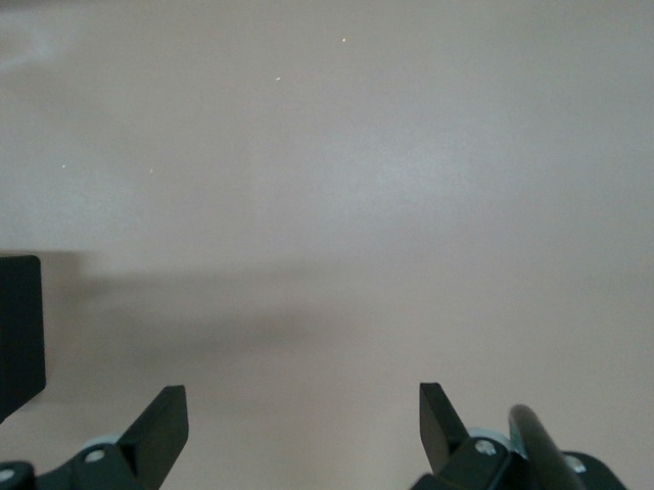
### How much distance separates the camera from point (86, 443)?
Somewhere near 65.3 cm.

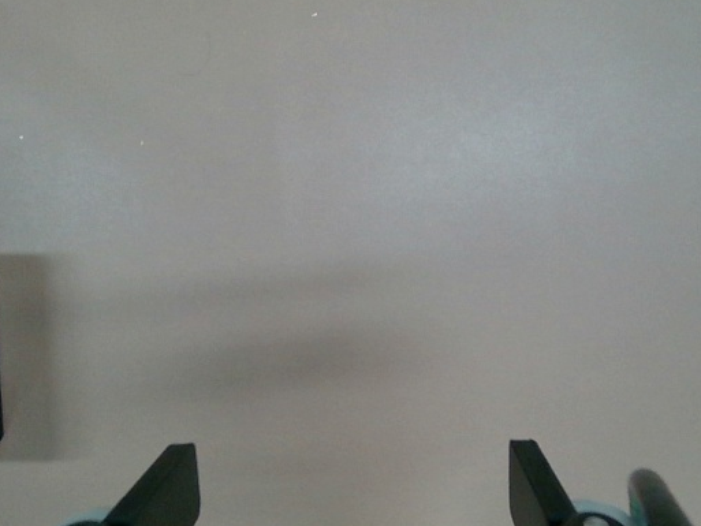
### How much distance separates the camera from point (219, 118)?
Somewhere near 60.3 cm.

